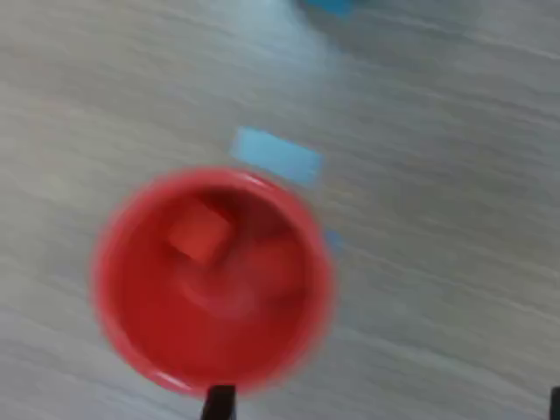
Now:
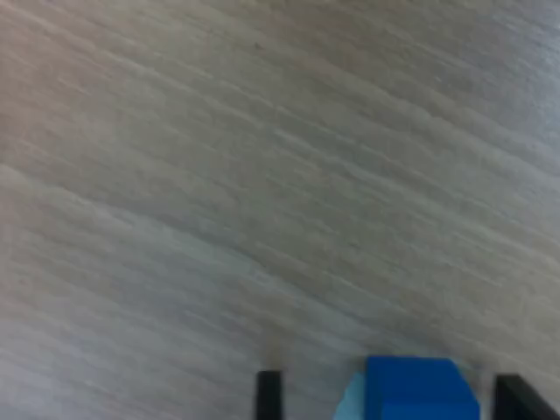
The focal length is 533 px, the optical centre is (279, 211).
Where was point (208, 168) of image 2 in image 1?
[466, 323]
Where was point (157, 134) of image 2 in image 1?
[436, 307]
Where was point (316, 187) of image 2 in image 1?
[532, 330]
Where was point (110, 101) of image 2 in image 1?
[409, 292]
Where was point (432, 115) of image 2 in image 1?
out of view
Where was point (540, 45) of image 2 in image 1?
out of view
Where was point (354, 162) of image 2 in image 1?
[554, 314]
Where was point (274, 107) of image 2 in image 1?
[504, 288]
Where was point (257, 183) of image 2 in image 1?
[496, 330]
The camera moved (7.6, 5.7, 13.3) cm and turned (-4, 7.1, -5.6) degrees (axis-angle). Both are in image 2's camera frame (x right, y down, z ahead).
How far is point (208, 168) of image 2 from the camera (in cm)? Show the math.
Match in image 1: (466, 323)
Lens distortion: small
Corrected for the turn = (466, 323) rotated by (4, -7.1, 5.6) degrees = (383, 295)
Parallax in x = 383 - 208 = 175 px
Pixels from centre = 383 - 279 = 104 px
Depth = (focal length * move right - pixels from centre * move ahead) / parallax = (533 * 7.6 - 104 * 13.3) / 175 = (4050.8 - 1383.2) / 175 = 2667.6 / 175 = 15.2 cm
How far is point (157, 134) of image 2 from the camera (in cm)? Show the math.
Match in image 1: (436, 307)
Lens distortion: small
Corrected for the turn = (436, 307) rotated by (4, -7.1, 5.6) degrees = (357, 278)
Parallax in x = 357 - 157 = 200 px
Pixels from centre = 357 - 279 = 78 px
Depth = (focal length * move right - pixels from centre * move ahead) / parallax = (533 * 7.6 - 78 * 13.3) / 200 = (4050.8 - 1037.4) / 200 = 3013.4 / 200 = 15.1 cm
